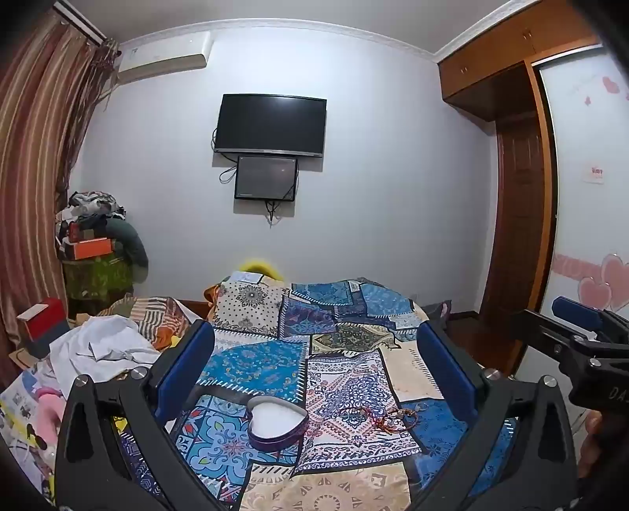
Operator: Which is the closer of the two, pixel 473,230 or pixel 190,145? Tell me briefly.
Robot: Between pixel 473,230 and pixel 190,145, the one closer to the camera is pixel 190,145.
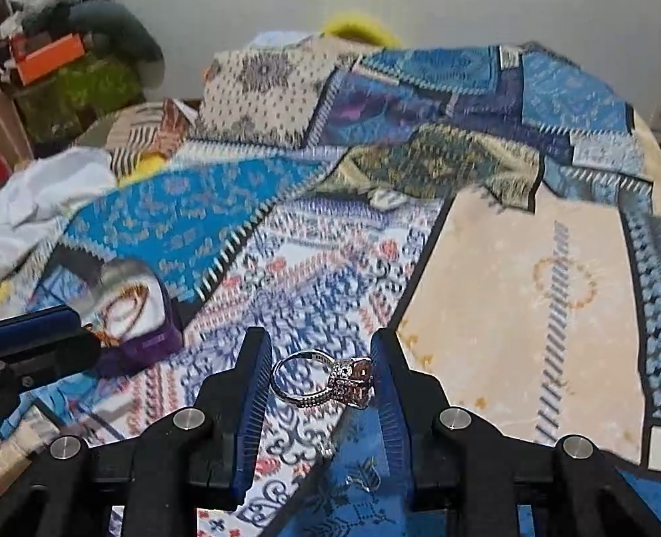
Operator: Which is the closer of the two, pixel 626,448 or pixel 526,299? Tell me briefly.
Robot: Between pixel 626,448 and pixel 526,299, the one closer to the camera is pixel 626,448.
